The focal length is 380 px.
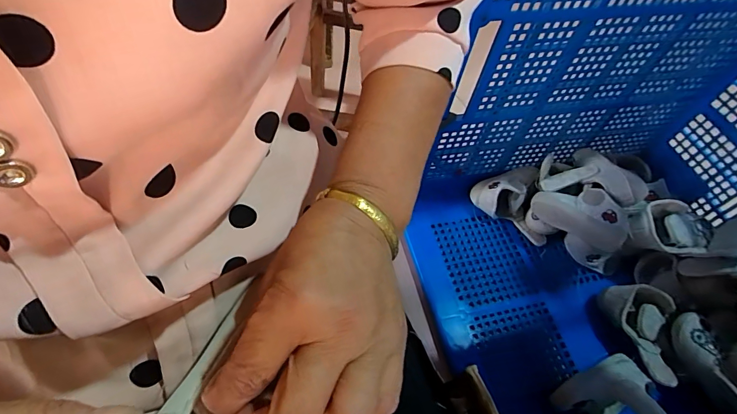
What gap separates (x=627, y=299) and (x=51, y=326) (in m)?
0.748

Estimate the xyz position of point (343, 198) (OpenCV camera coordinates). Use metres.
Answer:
(-0.014, -0.005, 0.213)

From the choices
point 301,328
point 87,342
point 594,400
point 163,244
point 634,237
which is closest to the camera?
point 301,328

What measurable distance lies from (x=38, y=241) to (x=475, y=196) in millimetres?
691

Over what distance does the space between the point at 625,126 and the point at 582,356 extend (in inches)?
16.97

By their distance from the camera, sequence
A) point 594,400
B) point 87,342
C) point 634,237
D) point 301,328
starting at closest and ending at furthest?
point 301,328 → point 87,342 → point 594,400 → point 634,237

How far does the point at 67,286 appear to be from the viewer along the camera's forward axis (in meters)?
0.170

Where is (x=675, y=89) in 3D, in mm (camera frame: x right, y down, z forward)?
(543, -207, 689)

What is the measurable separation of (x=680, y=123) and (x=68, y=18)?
36.74 inches

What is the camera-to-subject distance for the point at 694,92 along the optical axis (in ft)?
2.267

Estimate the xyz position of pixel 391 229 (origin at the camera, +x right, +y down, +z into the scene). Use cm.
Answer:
(1.3, 1.3, 22.1)

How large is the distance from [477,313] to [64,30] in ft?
2.190

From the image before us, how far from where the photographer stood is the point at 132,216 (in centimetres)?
18.5

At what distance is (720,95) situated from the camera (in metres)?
0.680

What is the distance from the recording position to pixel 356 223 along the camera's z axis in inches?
8.08

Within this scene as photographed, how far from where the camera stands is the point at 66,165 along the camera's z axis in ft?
0.453

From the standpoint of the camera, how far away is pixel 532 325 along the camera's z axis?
0.669 m

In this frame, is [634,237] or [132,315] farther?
[634,237]

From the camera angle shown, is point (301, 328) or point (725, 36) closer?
point (301, 328)

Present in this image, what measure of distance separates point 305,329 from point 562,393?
1.751 ft

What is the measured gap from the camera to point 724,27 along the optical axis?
1.864ft

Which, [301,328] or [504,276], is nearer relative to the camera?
[301,328]

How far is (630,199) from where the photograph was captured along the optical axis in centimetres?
65.1
